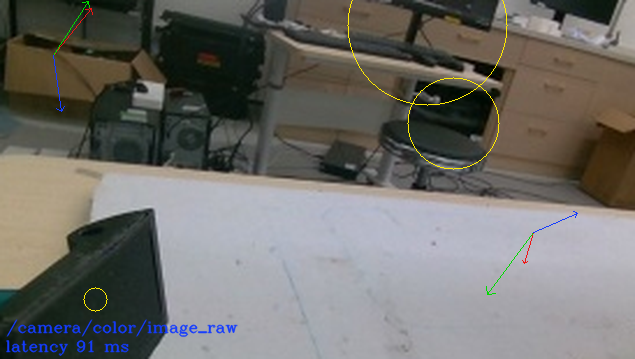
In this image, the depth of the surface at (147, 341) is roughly 0.3 feet.
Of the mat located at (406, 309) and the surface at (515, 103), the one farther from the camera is the surface at (515, 103).
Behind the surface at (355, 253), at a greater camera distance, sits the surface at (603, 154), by 8.1 feet.
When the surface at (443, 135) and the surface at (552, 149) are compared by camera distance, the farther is the surface at (552, 149).
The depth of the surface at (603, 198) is 9.2 feet.
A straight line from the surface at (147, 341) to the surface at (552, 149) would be 10.5 feet long.
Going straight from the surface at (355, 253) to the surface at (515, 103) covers 8.8 feet.
